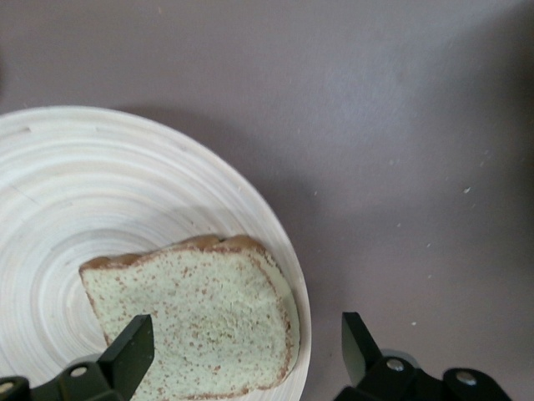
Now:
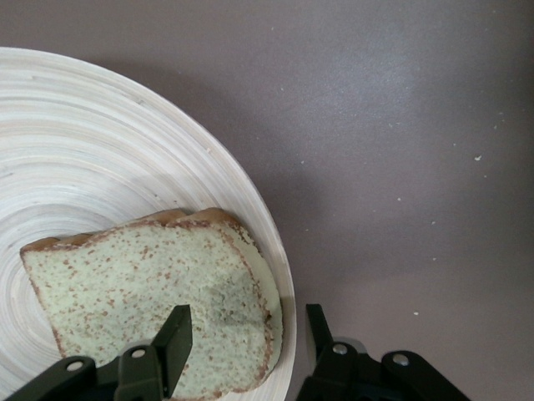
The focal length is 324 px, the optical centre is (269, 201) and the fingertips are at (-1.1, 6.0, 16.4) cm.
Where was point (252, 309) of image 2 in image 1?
[275, 320]
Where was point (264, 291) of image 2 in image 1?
[285, 306]
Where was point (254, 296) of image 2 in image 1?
[277, 309]
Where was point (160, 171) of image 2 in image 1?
[197, 204]
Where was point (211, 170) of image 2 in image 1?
[241, 204]
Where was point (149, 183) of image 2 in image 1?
[187, 213]
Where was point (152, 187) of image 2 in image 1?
[189, 216]
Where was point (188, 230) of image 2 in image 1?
[223, 254]
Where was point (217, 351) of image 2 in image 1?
[245, 355]
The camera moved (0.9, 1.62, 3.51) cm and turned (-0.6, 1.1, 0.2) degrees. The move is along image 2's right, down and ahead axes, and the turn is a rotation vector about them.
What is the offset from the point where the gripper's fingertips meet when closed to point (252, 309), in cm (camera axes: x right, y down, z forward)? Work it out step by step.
Match in image 1: (275, 320)
Lens distortion: small
With the camera's turn undone = (275, 320) rotated by (0.6, -1.1, -0.2) degrees = (269, 316)
Shift in x = 269 - 252 = 17 px
Pixels from centre = 269 - 269 = 0 px
Depth = (focal length * move right - pixels from centre * move ahead) / shift = (324 * 0.9 - 0 * 3.51) / 17 = (291.6 - 0) / 17 = 291.6 / 17 = 17.2 cm
Right of the camera = (x - centre x) * depth / focal length = (252 - 269) * 17.2 / 324 = -0.9 cm
Down from the camera = (y - centre y) * depth / focal length = (309 - 201) * 17.2 / 324 = 5.7 cm
Offset = (right, down, depth) - fingertips = (-0.9, 5.7, 17.2) - (-1.1, 6.0, 16.4) = (0.2, -0.3, 0.8) cm
Would closing now pinch that exact spot? maybe
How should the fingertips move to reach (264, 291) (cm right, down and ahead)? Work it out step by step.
Match in image 1: (285, 306)
Lens distortion: small
With the camera's turn undone = (285, 306) rotated by (0.6, -1.1, -0.2) degrees = (279, 302)
Shift in x = 279 - 264 = 15 px
Pixels from centre = 279 - 269 = 10 px
Depth = (focal length * move right - pixels from centre * move ahead) / shift = (324 * 0.9 - 10 * 3.51) / 15 = (291.6 - 35.1) / 15 = 256.5 / 15 = 17.1 cm
Right of the camera = (x - centre x) * depth / focal length = (264 - 269) * 17.1 / 324 = -0.3 cm
Down from the camera = (y - centre y) * depth / focal length = (291 - 201) * 17.1 / 324 = 4.8 cm
Offset = (right, down, depth) - fingertips = (-0.3, 4.8, 17.1) - (-1.1, 6.0, 16.4) = (0.8, -1.2, 0.7) cm
Would closing now pinch that exact spot? maybe
